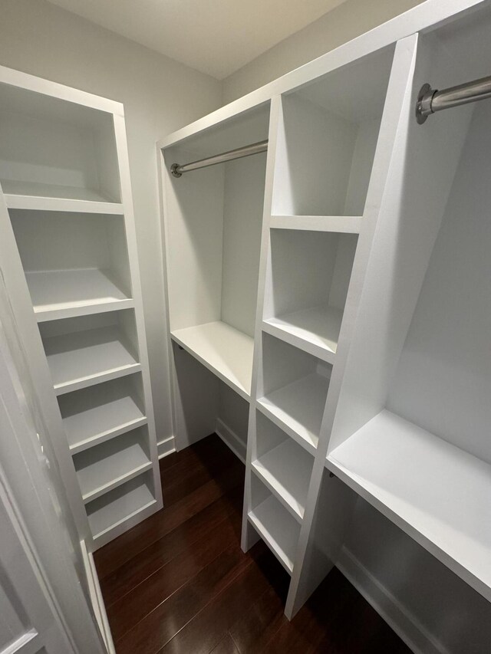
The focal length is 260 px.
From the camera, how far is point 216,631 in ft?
3.72

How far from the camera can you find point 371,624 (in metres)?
1.17

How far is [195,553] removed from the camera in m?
1.39

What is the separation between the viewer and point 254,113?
0.85 metres

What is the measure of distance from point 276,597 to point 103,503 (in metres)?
1.04

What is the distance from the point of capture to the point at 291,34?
1020mm

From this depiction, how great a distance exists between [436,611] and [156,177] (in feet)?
7.44

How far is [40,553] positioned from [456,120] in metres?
1.33

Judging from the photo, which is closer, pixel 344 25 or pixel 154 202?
pixel 344 25

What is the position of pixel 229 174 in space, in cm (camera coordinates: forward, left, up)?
(149, 9, 87)

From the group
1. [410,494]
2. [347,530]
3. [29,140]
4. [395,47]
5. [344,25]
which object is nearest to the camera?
[395,47]

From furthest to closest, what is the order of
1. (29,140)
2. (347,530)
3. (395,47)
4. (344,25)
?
(347,530) > (29,140) > (344,25) > (395,47)

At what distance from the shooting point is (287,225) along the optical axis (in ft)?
2.49

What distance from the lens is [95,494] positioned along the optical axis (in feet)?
4.29

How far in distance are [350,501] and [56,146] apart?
1.96 meters

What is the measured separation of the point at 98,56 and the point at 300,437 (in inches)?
66.1

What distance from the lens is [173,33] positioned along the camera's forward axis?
3.43 feet

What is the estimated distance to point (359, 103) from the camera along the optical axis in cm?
75

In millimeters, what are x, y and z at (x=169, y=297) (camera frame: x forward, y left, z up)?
(1558, 450, 178)

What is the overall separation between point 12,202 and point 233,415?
1710mm

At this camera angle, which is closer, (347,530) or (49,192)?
(49,192)

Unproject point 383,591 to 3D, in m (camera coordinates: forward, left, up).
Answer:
(1.19, -0.62, -1.20)
